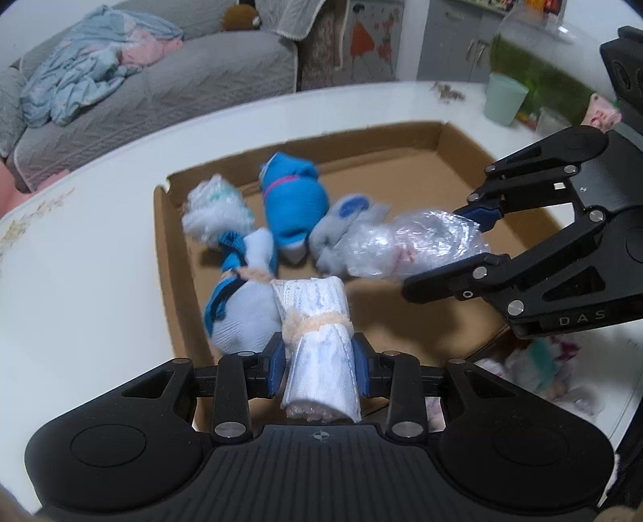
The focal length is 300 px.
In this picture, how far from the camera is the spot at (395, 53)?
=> approximately 129.6 centimeters
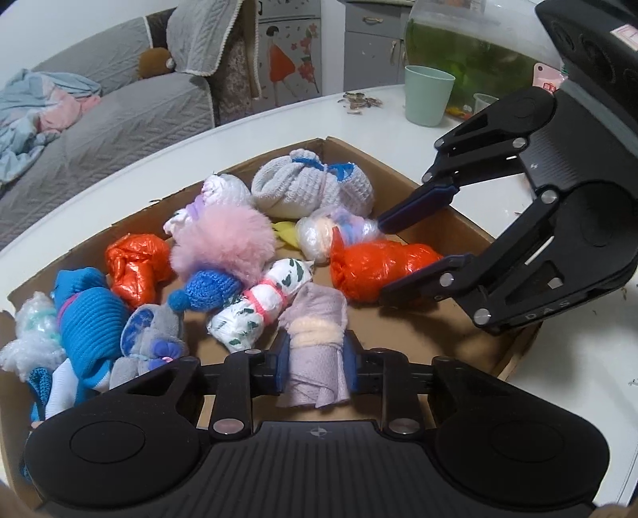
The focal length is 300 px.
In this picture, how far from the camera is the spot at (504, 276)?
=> approximately 11.3 centimeters
